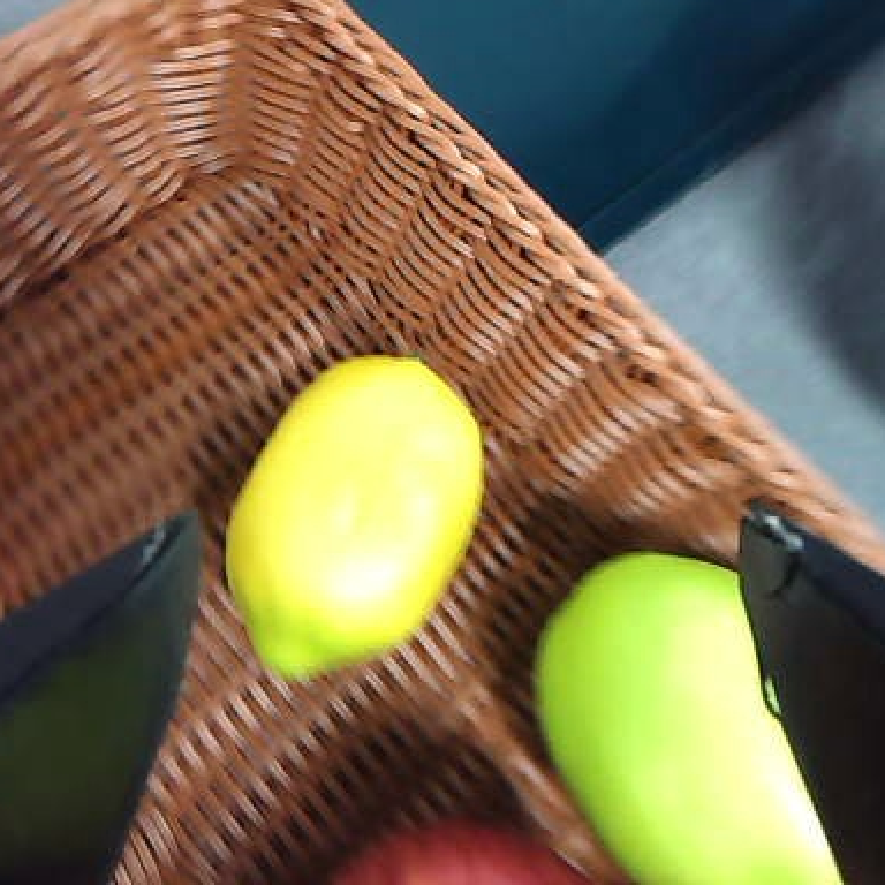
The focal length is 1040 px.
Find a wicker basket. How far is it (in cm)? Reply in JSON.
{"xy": [67, 194], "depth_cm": 29.4}
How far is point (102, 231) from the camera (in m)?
0.306
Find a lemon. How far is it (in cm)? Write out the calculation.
Location: (353, 508)
Edges: (263, 665), (442, 378)
Size in pixels = √((442 - 263)² + (665 - 378)²) = 338 px
Physical size ≈ 7.9 cm
Depth = focal length × physical size / size in pixels = 1040 × 7.9 / 338 = 24.3 cm
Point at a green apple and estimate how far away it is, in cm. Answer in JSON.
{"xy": [664, 724], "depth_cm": 21.8}
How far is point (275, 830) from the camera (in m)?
0.259
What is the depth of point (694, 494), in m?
0.270
